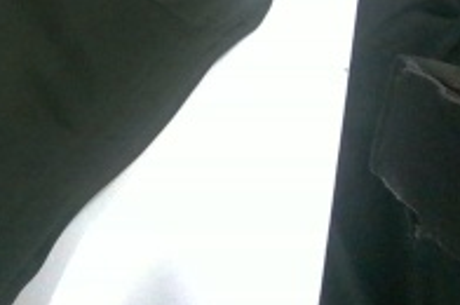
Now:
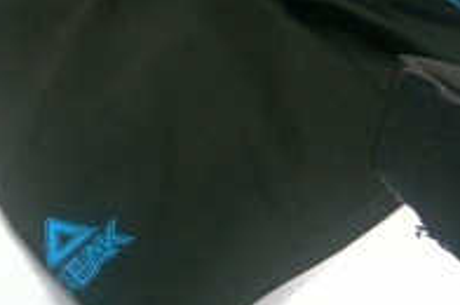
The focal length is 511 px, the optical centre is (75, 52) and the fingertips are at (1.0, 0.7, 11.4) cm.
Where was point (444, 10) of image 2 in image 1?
out of view
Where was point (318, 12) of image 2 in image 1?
out of view
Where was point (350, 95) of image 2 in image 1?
[126, 10]
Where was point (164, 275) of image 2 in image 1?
out of view
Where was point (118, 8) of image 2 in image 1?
out of view
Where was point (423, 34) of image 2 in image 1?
out of view
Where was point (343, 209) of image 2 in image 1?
[139, 115]
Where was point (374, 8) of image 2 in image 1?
out of view
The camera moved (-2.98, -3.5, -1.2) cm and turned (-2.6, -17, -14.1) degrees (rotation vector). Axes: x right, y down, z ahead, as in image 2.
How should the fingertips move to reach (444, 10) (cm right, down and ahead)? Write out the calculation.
Same point in image 1: out of view, so can't triangulate
Depth ≈ 25.3 cm
Right of the camera ≈ 18.5 cm
Down from the camera ≈ -2.1 cm
Offset = (right, down, depth) - fingertips = (18.5, -2.1, 25.3) - (1.0, 0.7, 11.4) = (17.5, -2.8, 13.9) cm
If I closed now, would that point be between the fingertips? no
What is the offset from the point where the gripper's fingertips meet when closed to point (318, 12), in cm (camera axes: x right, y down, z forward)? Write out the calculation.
Same point in image 1: out of view, so can't triangulate
Depth ≈ 25.7 cm
Right of the camera = (x - centre x) · depth / focal length = (318 - 75) · 25.7 / 511 = 12.2 cm
Down from the camera = (y - centre y) · depth / focal length = (12 - 52) · 25.7 / 511 = -2.0 cm
Offset = (right, down, depth) - fingertips = (12.2, -2.0, 25.7) - (1.0, 0.7, 11.4) = (11.2, -2.7, 14.3) cm
If I closed now, would that point be between the fingertips? no
